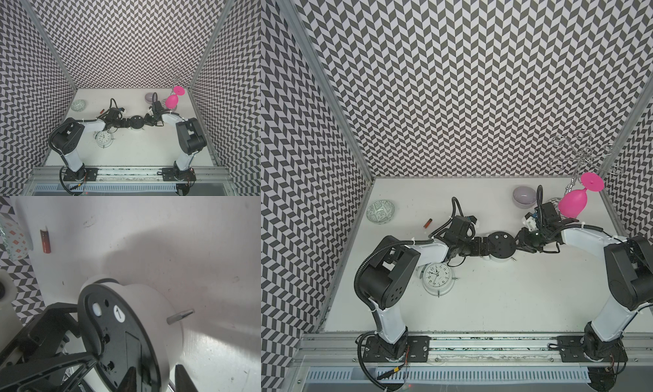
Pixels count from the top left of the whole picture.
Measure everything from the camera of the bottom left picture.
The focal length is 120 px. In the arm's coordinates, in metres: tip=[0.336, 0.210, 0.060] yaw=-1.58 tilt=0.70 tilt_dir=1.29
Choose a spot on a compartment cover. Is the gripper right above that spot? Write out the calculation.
Compartment cover: pixel (133, 353)
Going straight down, the gripper lands at: (147, 372)
Offset right in the image ≈ -0.011 m
Offset up in the image ≈ 0.013 m
Image right, in the arm's axes = (cos(yaw), sin(yaw)) = (cos(-1.58), sin(-1.58)) = (-0.009, -1.000)
Image up, in the arm's axes = (-sin(yaw), cos(yaw)) = (1.000, -0.009)
Move = offset right × image right + offset up × image up = -0.011 × (-0.009, -1.000) + 0.013 × (1.000, -0.009) = (0.013, 0.011) m
Target = tip + move = (0.336, 0.210) + (0.013, 0.011) = (0.349, 0.221) m
Distance to move = √(0.013² + 0.011²) = 0.017 m
Lined up (within 0.02 m)? 0.017 < 0.02, so yes
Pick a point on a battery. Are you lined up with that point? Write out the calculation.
Battery: pixel (45, 241)
Going straight down, the gripper lands at: (147, 372)
Offset right in the image ≈ -0.342 m
Offset up in the image ≈ 0.118 m
Image right, in the arm's axes = (cos(yaw), sin(yaw)) = (cos(-1.58), sin(-1.58)) = (-0.009, -1.000)
Image up, in the arm's axes = (-sin(yaw), cos(yaw)) = (1.000, -0.009)
Move = offset right × image right + offset up × image up = -0.342 × (-0.009, -1.000) + 0.118 × (1.000, -0.009) = (0.121, 0.341) m
Target = tip + move = (0.336, 0.210) + (0.121, 0.341) = (0.457, 0.551) m
Distance to move = √(0.121² + 0.341²) = 0.362 m
Lined up (within 0.02 m)? 0.362 ≥ 0.02, so no
